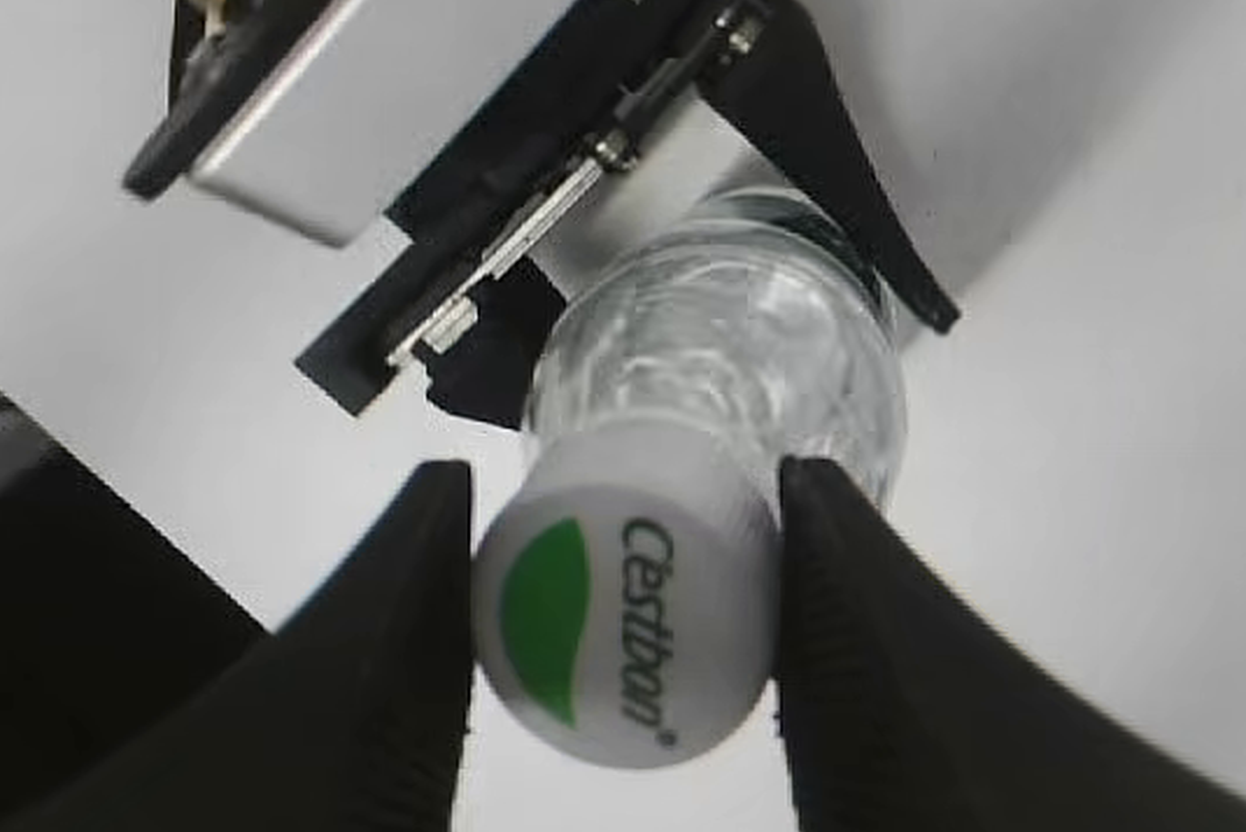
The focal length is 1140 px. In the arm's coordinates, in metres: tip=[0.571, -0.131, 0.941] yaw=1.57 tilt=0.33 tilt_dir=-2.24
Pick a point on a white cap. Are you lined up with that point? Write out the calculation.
White cap: at (625, 635)
Going straight down, the gripper lands at: (630, 553)
Offset right in the image ~ 0.004 m
Offset up in the image ~ -0.001 m
Image right, in the arm's axes = (cos(yaw), sin(yaw)) = (cos(1.57), sin(1.57)) = (0.001, 1.000)
Image up, in the arm's axes = (-sin(yaw), cos(yaw)) = (-1.000, 0.001)
Move = offset right * image right + offset up * image up = 0.004 * (0.001, 1.000) + (-0.001) * (-1.000, 0.001) = (0.001, 0.004) m
Target = tip + move = (0.571, -0.131) + (0.001, 0.004) = (0.572, -0.127) m
Length of the move = sqrt(0.001**2 + 0.004**2) = 0.004 m
Lined up (within 0.02 m)? 0.004 < 0.02, so yes
